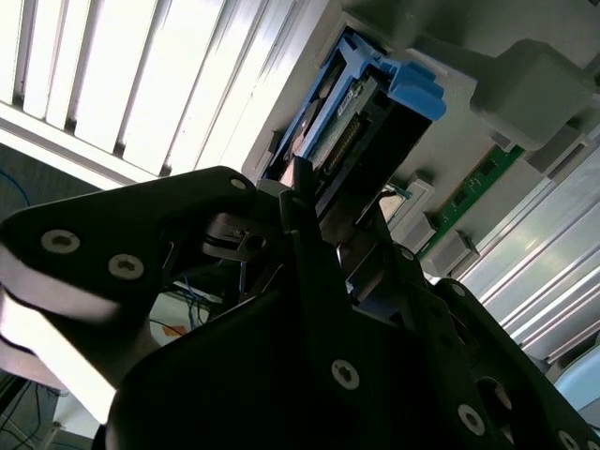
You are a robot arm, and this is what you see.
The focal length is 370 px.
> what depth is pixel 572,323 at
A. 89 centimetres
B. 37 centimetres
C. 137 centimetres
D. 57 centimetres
B
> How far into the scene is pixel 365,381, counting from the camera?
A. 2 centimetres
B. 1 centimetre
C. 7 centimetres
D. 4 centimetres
C
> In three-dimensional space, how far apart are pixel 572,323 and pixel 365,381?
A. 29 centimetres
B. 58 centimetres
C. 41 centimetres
C
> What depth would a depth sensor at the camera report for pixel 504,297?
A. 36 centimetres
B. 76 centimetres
A
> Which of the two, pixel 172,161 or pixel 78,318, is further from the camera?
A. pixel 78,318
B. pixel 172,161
B
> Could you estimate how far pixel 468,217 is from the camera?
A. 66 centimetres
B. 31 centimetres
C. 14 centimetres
B
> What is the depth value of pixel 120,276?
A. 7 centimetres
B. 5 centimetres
A
